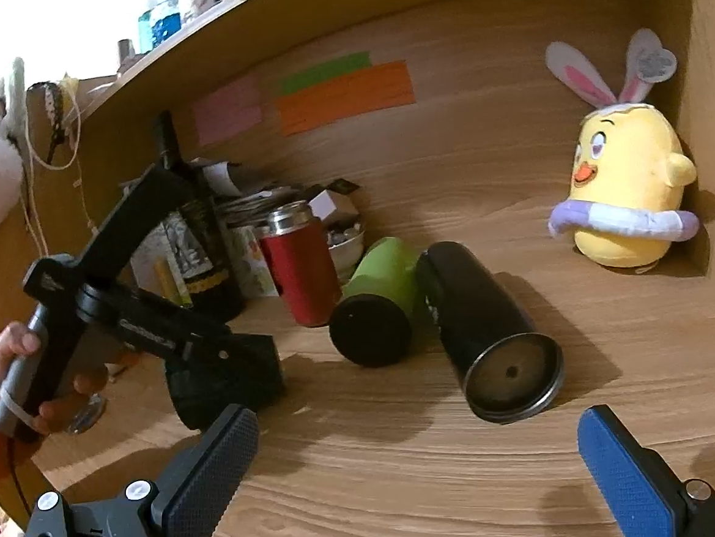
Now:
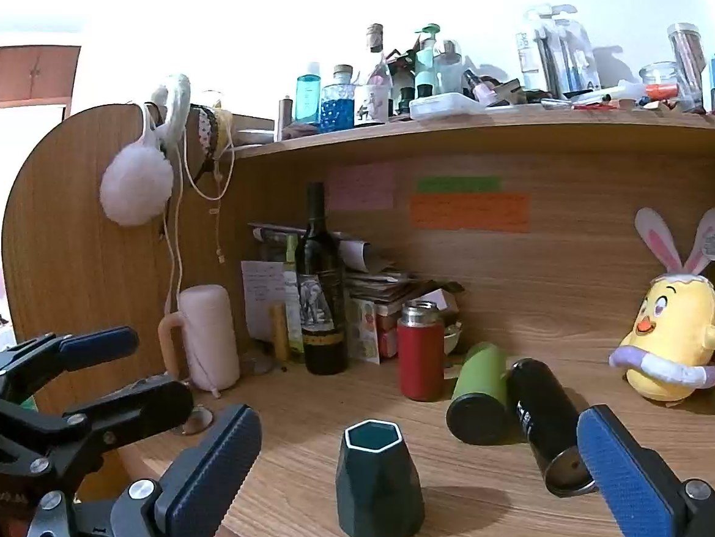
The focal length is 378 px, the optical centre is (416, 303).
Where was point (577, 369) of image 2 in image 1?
[513, 250]
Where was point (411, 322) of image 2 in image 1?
[279, 230]
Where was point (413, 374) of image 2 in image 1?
[297, 293]
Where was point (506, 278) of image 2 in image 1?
[403, 161]
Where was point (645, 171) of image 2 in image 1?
[545, 5]
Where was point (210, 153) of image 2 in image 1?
[58, 123]
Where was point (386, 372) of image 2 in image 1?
[284, 303]
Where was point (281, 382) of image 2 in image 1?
hidden
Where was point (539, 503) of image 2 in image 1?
[464, 438]
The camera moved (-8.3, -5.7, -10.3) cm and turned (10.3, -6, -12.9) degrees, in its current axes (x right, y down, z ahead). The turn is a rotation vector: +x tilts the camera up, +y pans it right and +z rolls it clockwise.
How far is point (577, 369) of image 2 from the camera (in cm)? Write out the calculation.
Match in image 1: (513, 250)
Lens distortion: too large to triangulate
Depth ≈ 57.4 cm
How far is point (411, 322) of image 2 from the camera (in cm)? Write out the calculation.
Match in image 1: (279, 230)
Lens distortion: too large to triangulate
Depth ≈ 48.4 cm
